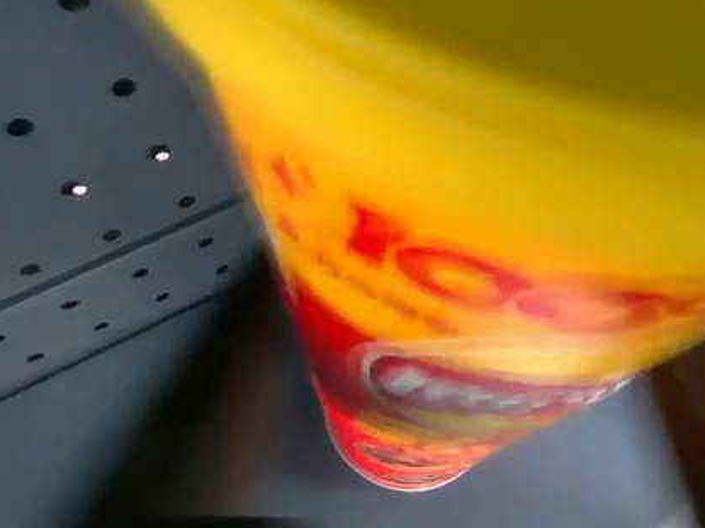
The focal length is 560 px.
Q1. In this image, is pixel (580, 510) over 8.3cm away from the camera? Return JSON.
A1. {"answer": true}

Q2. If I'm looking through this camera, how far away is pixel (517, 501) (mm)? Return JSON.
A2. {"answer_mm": 192}

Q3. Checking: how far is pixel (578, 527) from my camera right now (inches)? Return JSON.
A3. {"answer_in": 7.4}

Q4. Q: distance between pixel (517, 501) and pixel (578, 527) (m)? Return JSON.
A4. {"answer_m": 0.023}

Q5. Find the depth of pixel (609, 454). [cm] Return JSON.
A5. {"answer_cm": 19.9}

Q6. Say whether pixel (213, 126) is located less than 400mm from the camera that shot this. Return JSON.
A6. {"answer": true}

